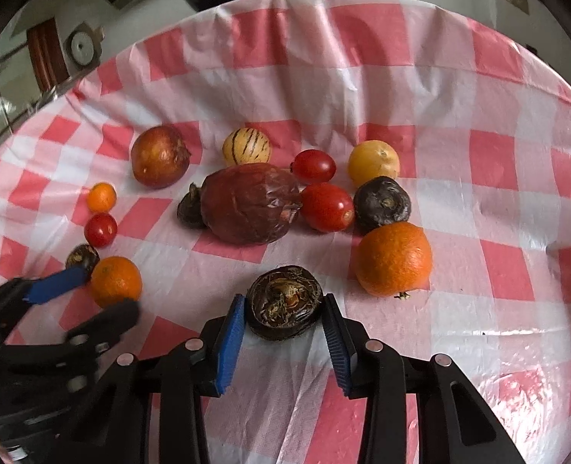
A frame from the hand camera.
- the spot at <347, 368> depth (from camera): 6.6 cm.
- the spot at <366, 376> depth (from camera): 6.2 cm.
- viewer distance to the spot at <220, 241>: 17.2 cm.
- the spot at <208, 91> camera range: 19.5 cm.
